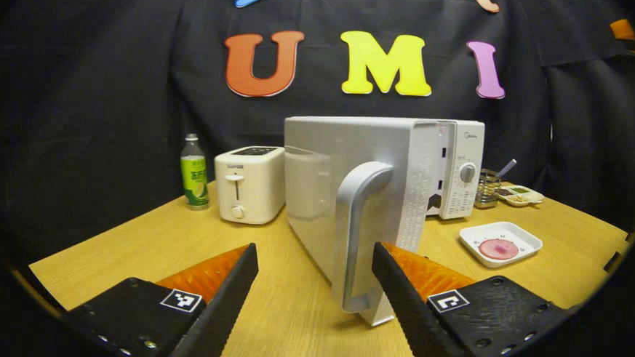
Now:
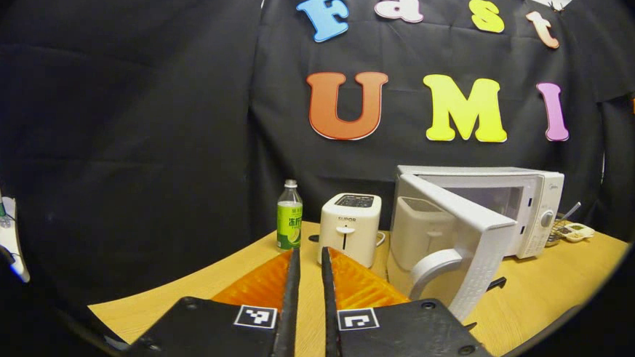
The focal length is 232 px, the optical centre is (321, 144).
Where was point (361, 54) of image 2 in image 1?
[280, 15]
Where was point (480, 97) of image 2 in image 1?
[402, 52]
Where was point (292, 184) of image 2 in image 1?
[193, 137]
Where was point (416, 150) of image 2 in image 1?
[331, 104]
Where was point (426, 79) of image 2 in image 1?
[344, 35]
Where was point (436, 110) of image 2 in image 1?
[352, 64]
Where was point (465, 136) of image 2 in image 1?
[384, 89]
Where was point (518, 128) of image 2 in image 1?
[444, 83]
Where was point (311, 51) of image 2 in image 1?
[232, 17]
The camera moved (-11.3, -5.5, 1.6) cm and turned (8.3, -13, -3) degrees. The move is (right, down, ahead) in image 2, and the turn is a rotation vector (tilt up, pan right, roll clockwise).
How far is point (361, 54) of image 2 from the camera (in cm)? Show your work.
In image 1: (280, 15)
Lens distortion: too large to triangulate
Estimated depth ≈ 85.3 cm
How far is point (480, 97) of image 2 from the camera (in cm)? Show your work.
In image 1: (402, 52)
Lens distortion: too large to triangulate
Estimated depth ≈ 71.3 cm
